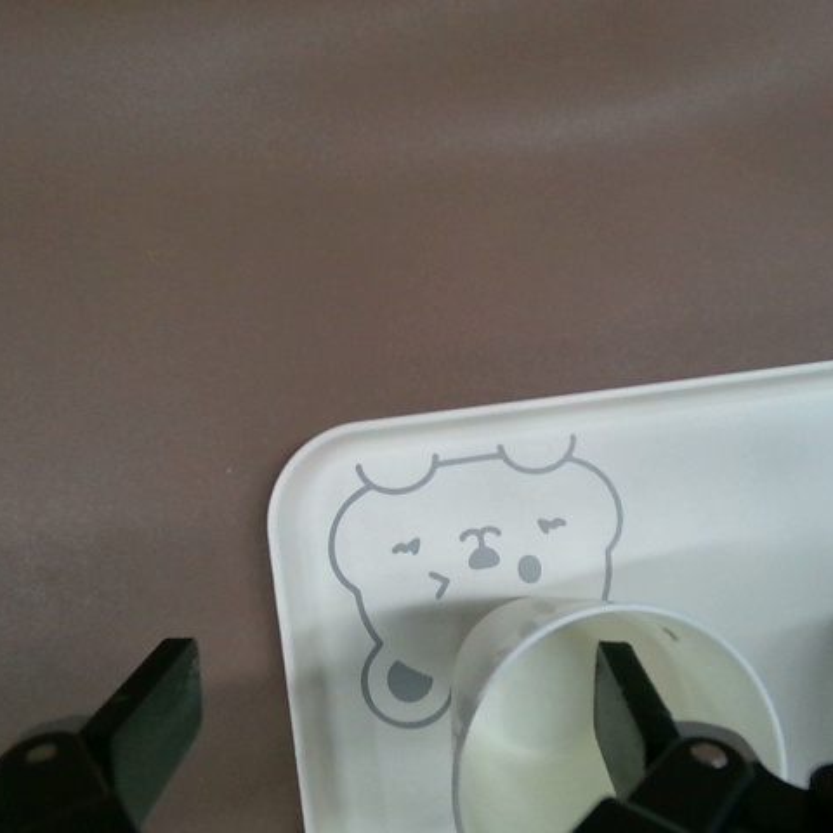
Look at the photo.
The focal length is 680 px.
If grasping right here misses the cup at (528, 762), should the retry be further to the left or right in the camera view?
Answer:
right
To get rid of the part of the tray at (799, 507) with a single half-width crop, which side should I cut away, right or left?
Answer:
right
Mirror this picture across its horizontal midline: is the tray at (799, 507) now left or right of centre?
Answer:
right
